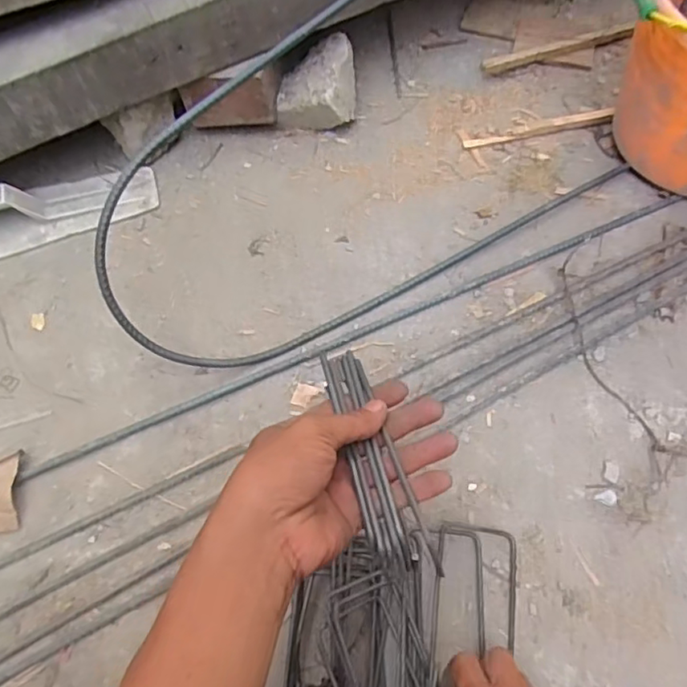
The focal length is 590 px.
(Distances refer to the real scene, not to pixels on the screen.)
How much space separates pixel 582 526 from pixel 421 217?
0.41 meters

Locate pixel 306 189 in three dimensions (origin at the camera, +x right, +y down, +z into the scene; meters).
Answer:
(-0.049, -0.208, 0.794)

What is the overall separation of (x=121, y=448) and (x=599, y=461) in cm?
48.8

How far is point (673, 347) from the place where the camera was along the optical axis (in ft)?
2.11

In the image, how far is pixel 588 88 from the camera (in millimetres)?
880

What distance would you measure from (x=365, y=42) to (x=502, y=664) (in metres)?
0.88

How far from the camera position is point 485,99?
87.5cm

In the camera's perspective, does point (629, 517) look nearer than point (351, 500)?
No

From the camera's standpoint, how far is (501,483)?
22.86 inches

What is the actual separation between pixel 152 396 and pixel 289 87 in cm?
48.9

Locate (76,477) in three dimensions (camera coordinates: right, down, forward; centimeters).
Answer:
(-27.3, 13.7, 60.4)

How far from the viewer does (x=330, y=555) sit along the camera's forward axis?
323 mm

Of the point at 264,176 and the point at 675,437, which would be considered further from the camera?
the point at 264,176

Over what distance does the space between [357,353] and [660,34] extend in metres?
0.46

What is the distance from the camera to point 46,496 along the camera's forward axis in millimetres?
594

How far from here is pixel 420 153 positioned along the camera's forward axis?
0.82 metres

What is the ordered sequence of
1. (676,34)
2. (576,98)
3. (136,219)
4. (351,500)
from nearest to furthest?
(351,500)
(676,34)
(136,219)
(576,98)

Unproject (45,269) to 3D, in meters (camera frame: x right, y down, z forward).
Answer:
(-0.376, -0.094, 0.745)

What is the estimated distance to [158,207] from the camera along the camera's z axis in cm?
79.6

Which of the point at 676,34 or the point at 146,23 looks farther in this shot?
the point at 146,23

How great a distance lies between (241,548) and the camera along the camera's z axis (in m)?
0.29

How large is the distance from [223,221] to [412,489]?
531mm

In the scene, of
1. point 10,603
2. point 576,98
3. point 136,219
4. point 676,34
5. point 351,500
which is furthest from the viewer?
point 576,98
